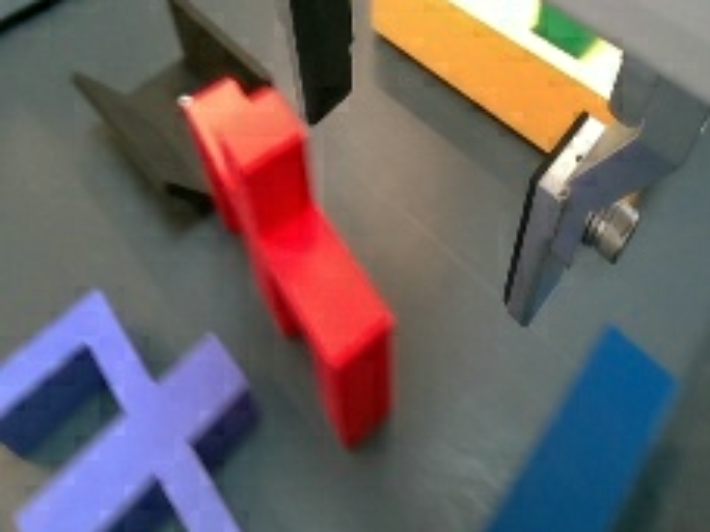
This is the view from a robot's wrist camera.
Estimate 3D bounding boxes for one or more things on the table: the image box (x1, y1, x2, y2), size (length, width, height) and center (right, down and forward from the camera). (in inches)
1. red plastic block: [184, 81, 395, 445], [6.1, 1.3, 3.9], [-1.5, -0.4, 9.9] in

